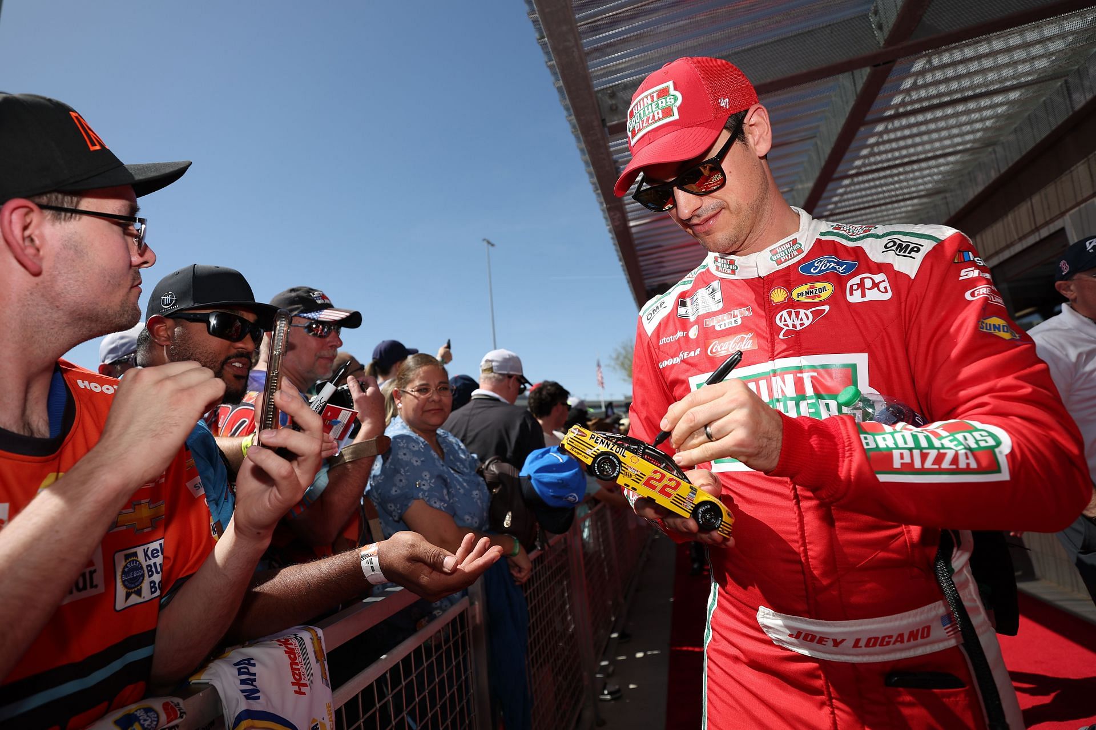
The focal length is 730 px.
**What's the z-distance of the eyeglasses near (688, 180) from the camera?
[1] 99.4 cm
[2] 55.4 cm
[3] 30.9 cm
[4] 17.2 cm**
[1]

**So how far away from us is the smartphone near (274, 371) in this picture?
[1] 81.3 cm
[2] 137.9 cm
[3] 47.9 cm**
[1]

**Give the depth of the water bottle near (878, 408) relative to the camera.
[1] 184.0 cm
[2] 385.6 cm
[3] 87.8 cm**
[3]

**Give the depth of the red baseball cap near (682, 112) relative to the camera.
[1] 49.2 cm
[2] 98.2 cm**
[2]

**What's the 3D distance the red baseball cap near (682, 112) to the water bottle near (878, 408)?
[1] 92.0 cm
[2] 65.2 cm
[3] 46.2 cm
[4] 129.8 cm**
[3]

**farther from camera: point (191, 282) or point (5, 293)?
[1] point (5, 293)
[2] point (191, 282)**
[2]

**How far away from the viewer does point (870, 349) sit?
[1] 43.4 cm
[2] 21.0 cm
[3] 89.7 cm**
[3]

